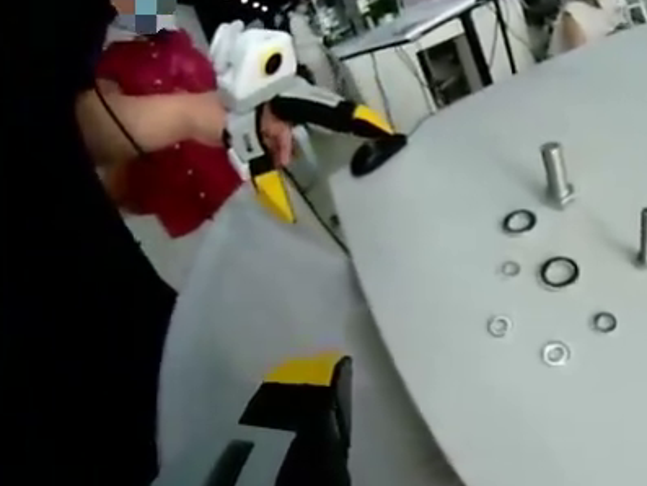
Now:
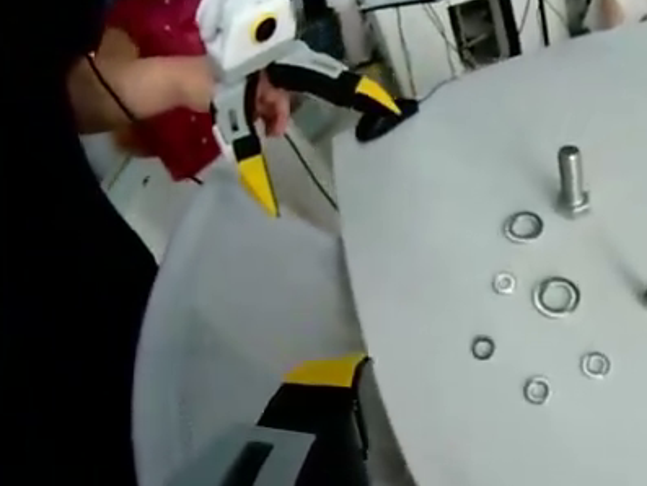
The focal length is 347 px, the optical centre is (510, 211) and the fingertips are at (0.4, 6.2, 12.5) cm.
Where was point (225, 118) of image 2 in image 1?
[240, 141]
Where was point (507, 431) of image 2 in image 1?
[530, 396]
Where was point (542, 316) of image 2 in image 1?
[547, 291]
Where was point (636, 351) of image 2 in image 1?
[638, 307]
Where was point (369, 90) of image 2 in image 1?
[365, 115]
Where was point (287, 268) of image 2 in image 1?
[305, 284]
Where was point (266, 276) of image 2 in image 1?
[285, 290]
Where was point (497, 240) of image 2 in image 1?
[497, 236]
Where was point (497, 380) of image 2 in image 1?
[515, 352]
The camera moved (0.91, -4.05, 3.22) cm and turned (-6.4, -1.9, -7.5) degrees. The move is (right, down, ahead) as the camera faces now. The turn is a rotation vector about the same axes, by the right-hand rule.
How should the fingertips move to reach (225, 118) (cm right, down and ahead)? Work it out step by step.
Same point in image 1: (240, 141)
Lens distortion: large, but it has little effect on this depth
Without the rotation = (240, 141) rotated by (6.4, 1.9, 7.5) degrees = (263, 67)
Shift in y = 67 - 118 = -51 px
Pixels from centre = 67 - 211 = -144 px
Depth = (focal length · move down - pixels from centre · move ahead) / shift = (347 · (-4.05) - (-144) · 3.22) / (-51) = (-1405.35 - (-463.68)) / (-51) = -941.67 / (-51) = 18.5 cm
Right of the camera ≈ -21.1 cm
Down from the camera ≈ -7.0 cm
From the fingertips = (right, down, depth) - fingertips = (-21.1, -7.0, 18.5) - (0.4, 6.2, 12.5) = (-21.5, -13.2, 6.0) cm
Would the fingertips close on that exact spot? no
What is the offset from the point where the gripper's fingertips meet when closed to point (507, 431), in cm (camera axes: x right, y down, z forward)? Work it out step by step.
Same point in image 1: (530, 396)
Lens distortion: too large to triangulate
Depth ≈ 19.4 cm
Right of the camera ≈ -0.2 cm
Down from the camera ≈ 14.3 cm
From the fingertips = (right, down, depth) - fingertips = (-0.2, 14.3, 19.4) - (0.4, 6.2, 12.5) = (-0.6, 8.1, 6.9) cm
Would the fingertips close on that exact spot? no
